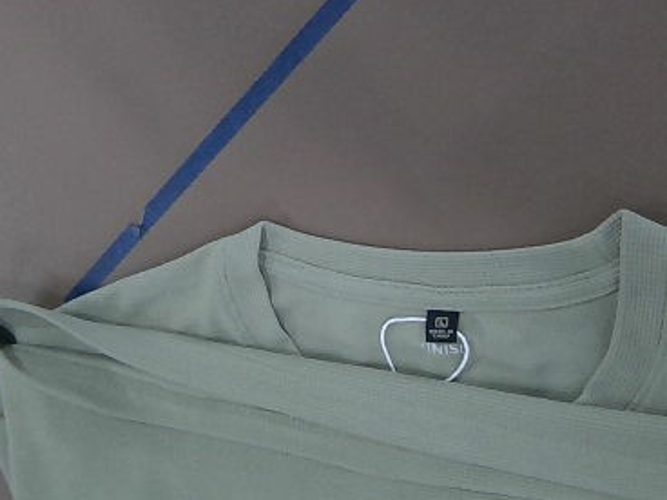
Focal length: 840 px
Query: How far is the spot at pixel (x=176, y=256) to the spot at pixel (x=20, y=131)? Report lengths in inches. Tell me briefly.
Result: Around 4.3 inches, point to point.
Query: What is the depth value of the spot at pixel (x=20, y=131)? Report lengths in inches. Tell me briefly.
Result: It's 17.3 inches away.
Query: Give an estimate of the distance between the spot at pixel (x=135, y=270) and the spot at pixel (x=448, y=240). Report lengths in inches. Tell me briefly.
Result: The distance is about 6.6 inches.
